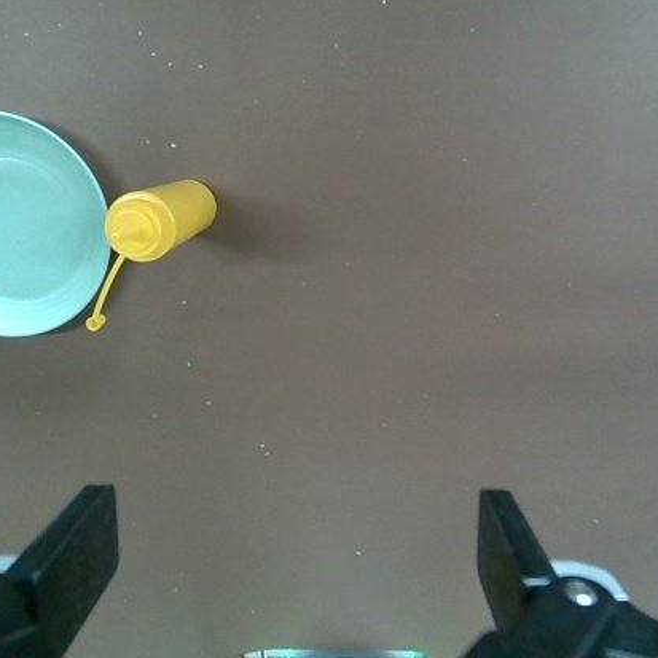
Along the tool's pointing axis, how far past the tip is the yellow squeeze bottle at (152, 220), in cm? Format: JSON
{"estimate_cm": 24.9}
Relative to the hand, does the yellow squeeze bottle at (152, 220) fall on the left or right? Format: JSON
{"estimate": "left"}
